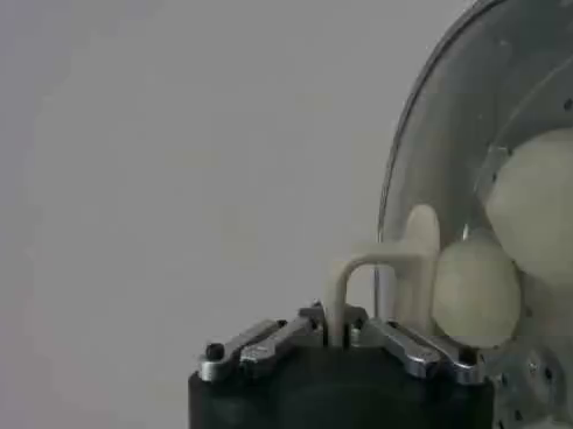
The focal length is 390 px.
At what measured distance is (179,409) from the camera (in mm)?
516

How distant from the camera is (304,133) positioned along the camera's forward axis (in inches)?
18.16

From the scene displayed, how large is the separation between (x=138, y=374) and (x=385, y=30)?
526 mm

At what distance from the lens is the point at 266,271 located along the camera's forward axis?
1.610ft

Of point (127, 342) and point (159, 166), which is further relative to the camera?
point (127, 342)

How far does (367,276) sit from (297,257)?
98 mm

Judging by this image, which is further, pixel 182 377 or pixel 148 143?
pixel 182 377

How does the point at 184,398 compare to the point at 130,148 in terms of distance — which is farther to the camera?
the point at 184,398

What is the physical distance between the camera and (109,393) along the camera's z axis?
507 millimetres

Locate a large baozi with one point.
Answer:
(571, 208)

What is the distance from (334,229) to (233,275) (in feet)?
0.457

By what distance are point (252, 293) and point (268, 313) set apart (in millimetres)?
34

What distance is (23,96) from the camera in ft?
1.443

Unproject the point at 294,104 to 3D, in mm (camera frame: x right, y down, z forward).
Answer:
(10, -130, 455)

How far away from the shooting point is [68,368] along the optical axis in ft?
1.640

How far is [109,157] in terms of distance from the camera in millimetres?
455

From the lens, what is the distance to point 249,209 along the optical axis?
0.474 m

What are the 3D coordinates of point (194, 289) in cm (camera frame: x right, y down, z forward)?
(-11.5, 9.4, 49.0)
